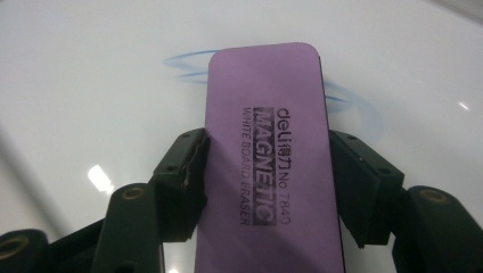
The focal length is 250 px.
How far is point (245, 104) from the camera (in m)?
0.09
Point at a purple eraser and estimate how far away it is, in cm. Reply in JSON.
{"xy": [269, 231], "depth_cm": 7.7}
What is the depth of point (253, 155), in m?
0.09
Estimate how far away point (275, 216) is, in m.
0.08
